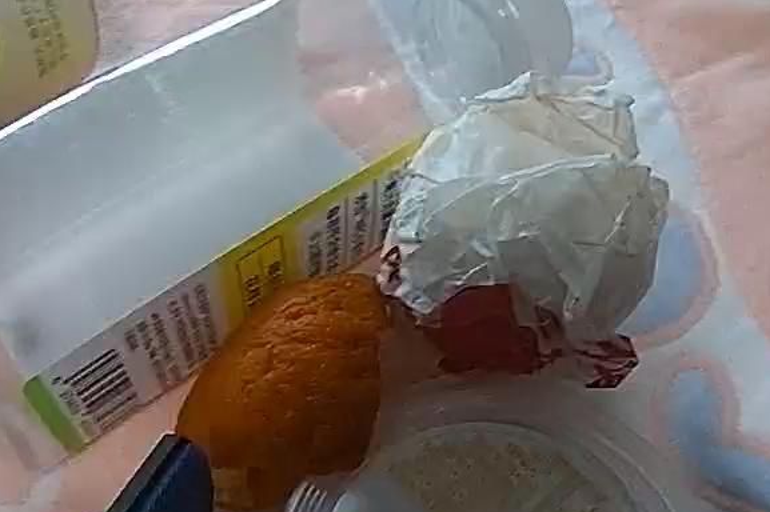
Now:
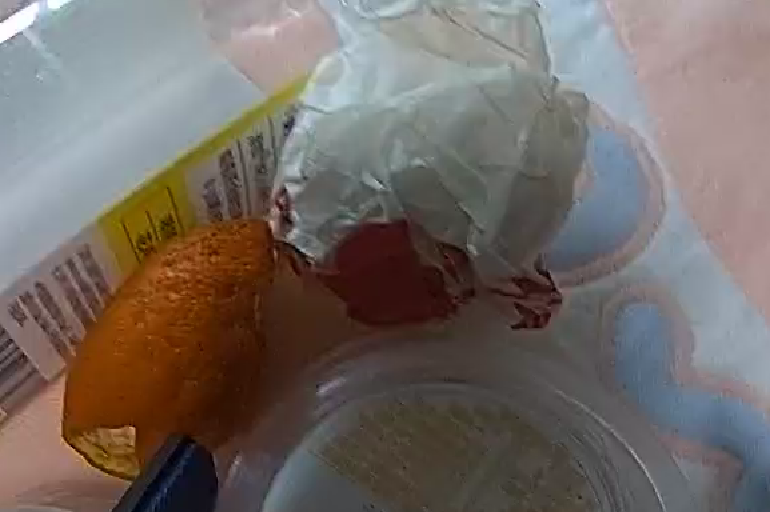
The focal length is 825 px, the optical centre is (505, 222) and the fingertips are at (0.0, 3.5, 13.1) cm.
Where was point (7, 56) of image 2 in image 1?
[129, 98]
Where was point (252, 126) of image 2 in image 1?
[359, 186]
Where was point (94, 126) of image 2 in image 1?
[193, 168]
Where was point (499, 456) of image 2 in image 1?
[547, 495]
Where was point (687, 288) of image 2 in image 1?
[736, 360]
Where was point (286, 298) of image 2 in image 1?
[392, 347]
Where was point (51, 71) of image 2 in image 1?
[173, 117]
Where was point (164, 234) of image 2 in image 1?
[271, 278]
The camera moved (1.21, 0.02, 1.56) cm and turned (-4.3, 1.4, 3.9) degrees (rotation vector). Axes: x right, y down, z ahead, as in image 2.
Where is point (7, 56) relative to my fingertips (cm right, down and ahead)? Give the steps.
Same point in image 1: (129, 98)
Lens distortion: too large to triangulate
Depth by eye: about 14.4 cm
Right of the camera: about -10.2 cm
Down from the camera: about -3.4 cm
Offset = (right, down, depth) - fingertips = (-10.2, -3.4, 14.4) - (0.0, 3.5, 13.1) = (-10.2, -6.9, 1.3) cm
Between the fingers? no
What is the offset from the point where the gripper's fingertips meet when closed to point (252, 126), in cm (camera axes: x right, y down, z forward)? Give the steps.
Same point in image 1: (359, 186)
Lens distortion: too large to triangulate
Depth by eye: about 14.0 cm
Right of the camera = (x - centre x) * depth / focal length = (252 - 505) * 14.0 / 825 = -4.3 cm
Down from the camera = (y - centre y) * depth / focal length = (126 - 222) * 14.0 / 825 = -1.6 cm
Offset = (right, down, depth) - fingertips = (-4.3, -1.6, 14.0) - (0.0, 3.5, 13.1) = (-4.3, -5.1, 0.9) cm
Between the fingers? no
